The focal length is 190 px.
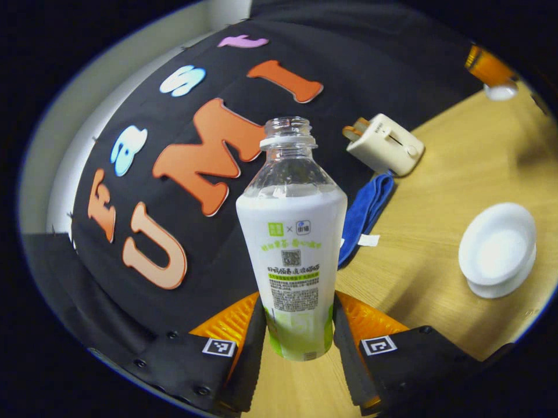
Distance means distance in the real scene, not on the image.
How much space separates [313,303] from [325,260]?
0.03m

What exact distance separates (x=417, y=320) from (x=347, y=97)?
684 millimetres

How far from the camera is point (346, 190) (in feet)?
1.92

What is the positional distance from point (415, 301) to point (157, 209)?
69.7 cm

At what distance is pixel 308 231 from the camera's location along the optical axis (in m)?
0.08

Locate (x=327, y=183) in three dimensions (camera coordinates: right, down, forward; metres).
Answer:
(0.023, -0.014, 0.087)

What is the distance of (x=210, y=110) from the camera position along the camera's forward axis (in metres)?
0.54

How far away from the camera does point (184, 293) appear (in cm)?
52.1

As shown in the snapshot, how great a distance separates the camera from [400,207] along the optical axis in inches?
14.24

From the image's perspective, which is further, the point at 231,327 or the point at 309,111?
the point at 309,111

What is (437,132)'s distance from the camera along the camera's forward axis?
0.33 m

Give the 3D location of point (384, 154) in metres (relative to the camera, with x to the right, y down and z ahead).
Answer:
(0.252, -0.154, 0.379)

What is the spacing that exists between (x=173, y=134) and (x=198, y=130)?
0.10 meters

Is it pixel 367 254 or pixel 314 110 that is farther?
pixel 314 110

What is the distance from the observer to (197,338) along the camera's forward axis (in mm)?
63

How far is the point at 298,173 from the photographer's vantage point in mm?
88

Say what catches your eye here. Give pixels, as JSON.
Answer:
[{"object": "uncapped water bottle", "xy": [292, 249]}]

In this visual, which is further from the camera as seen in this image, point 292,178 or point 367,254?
point 367,254
